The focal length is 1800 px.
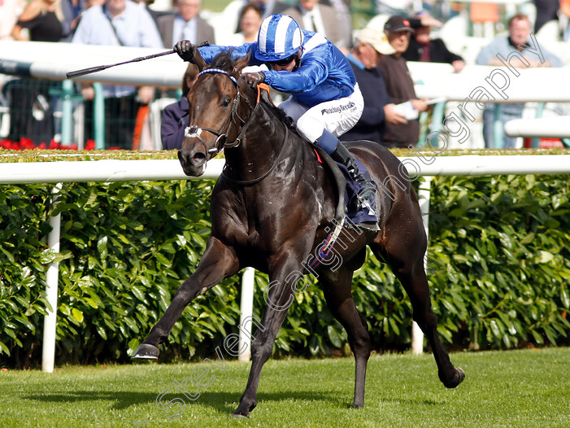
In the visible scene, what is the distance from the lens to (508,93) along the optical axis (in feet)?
57.7

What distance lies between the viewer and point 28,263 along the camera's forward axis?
11266 mm

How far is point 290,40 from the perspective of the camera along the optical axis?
9.16 metres

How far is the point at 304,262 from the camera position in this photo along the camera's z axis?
9.10 metres

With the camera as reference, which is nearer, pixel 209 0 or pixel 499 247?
pixel 499 247

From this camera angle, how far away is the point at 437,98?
57.8 ft

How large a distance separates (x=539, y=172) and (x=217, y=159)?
2.61 metres

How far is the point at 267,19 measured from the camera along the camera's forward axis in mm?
9211

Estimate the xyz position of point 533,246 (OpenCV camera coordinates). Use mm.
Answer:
(1970, 262, 14322)

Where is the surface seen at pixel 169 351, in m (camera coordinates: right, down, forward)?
(-0.82, 0.97, 12.81)

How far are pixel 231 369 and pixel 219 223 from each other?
11.2 ft

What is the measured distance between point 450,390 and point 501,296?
10.7 ft

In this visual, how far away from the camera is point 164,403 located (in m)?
9.29

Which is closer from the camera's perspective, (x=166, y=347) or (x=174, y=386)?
(x=174, y=386)

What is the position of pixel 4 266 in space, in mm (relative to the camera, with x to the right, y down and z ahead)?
(-1731, 324, 11109)

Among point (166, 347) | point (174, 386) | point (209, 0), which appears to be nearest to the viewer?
point (174, 386)

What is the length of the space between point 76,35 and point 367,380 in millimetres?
9507

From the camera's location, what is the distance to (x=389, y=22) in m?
16.3

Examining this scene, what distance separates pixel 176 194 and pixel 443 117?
22.8ft

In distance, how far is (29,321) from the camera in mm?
11344

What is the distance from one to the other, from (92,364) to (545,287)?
156 inches

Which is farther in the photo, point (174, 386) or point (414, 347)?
point (414, 347)

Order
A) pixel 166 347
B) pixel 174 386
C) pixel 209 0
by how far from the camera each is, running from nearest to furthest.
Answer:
pixel 174 386
pixel 166 347
pixel 209 0
